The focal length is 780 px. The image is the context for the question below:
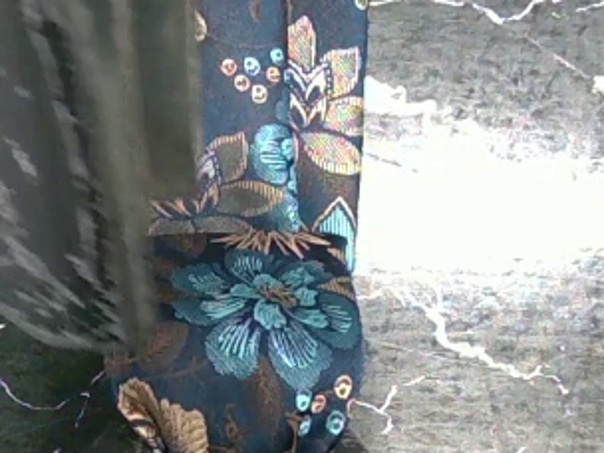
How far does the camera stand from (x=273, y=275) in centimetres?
12.1

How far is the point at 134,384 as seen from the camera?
0.366ft

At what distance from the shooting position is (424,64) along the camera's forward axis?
156 millimetres

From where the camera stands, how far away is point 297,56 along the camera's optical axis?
0.148m

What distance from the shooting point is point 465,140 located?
156 millimetres

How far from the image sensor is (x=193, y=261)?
12.4cm

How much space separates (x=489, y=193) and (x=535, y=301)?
0.91 inches

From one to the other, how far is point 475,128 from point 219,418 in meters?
0.080

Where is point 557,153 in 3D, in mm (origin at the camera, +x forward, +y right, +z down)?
(157, 50, -14)

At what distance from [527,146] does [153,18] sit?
86mm

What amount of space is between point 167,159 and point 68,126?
4.3cm

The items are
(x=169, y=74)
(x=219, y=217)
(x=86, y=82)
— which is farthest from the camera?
(x=219, y=217)

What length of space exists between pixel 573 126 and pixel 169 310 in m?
0.090

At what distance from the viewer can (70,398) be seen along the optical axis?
15.0cm

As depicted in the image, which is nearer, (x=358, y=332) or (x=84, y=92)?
(x=84, y=92)

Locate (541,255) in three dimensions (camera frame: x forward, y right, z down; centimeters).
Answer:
(15.6, 4.7, 0.6)

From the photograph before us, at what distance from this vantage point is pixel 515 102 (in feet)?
0.514

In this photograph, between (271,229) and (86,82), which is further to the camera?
(271,229)

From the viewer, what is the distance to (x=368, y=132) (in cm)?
15.5

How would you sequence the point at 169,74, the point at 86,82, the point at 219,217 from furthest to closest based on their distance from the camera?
the point at 219,217, the point at 169,74, the point at 86,82

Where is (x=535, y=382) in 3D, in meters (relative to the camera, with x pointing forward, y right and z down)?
(0.155, 0.047, 0.031)

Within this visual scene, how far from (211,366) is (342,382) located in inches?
0.75

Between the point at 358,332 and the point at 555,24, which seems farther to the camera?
the point at 555,24
